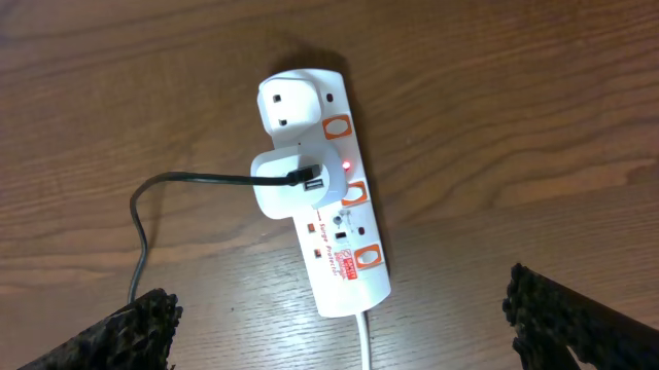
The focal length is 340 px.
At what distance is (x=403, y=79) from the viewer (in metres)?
0.277

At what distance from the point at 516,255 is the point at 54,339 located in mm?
474

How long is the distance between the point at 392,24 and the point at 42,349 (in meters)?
0.484

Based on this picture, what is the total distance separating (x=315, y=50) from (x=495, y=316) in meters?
0.283

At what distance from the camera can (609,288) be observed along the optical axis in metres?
0.286

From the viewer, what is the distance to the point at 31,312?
1.153 ft

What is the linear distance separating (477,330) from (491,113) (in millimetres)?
194

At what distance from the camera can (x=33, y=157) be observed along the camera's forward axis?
32.2 cm

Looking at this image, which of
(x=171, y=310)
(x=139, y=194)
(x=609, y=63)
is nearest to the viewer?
(x=171, y=310)

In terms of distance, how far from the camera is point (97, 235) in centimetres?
32.8

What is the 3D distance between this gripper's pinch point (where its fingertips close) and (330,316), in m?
0.208

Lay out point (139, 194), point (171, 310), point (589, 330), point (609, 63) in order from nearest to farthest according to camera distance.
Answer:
point (589, 330)
point (171, 310)
point (609, 63)
point (139, 194)

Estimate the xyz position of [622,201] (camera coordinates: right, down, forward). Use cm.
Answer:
(24.6, 1.6, 27.5)

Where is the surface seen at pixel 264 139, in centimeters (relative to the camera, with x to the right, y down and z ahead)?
(-5.5, -3.9, 29.5)

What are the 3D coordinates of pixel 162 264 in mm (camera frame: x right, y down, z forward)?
(-161, 80, 326)

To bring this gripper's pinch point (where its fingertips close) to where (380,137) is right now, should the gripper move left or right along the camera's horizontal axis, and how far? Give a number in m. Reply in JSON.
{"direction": "right", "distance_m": 0.046}

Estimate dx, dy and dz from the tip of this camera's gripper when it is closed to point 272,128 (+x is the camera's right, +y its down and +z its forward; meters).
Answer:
(-0.042, -0.077, 0.167)

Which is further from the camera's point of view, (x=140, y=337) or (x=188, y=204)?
(x=188, y=204)

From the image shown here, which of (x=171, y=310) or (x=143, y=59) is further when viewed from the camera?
(x=143, y=59)

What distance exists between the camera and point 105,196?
0.320m

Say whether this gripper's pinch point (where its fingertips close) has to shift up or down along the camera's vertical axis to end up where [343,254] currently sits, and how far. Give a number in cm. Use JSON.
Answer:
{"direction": "down", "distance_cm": 2.4}

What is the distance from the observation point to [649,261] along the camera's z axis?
28.0cm

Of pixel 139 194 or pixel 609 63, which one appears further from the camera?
pixel 139 194

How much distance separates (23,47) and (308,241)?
1.039ft

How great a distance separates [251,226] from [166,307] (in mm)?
220

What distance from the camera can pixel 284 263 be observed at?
31.3cm

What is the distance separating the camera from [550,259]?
288 mm
